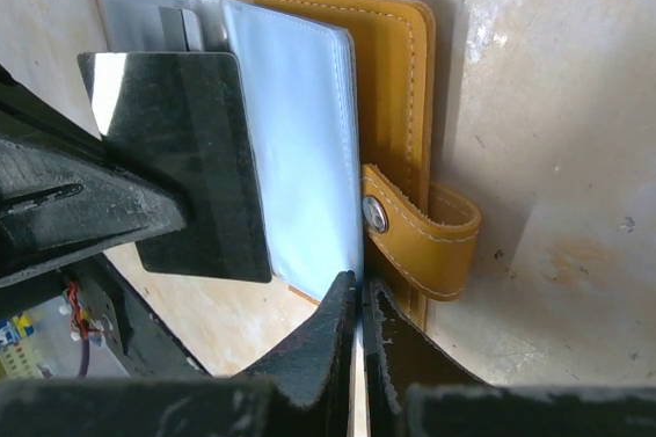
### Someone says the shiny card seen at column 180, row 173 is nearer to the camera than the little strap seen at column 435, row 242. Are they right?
No.

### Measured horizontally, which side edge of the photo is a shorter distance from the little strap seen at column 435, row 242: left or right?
Right.

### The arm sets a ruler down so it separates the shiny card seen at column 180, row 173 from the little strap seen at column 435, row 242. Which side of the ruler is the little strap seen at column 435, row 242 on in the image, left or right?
Right.

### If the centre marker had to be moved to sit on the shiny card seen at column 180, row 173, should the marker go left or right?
Left.

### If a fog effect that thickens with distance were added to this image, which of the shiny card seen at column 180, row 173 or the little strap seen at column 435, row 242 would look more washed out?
The shiny card.

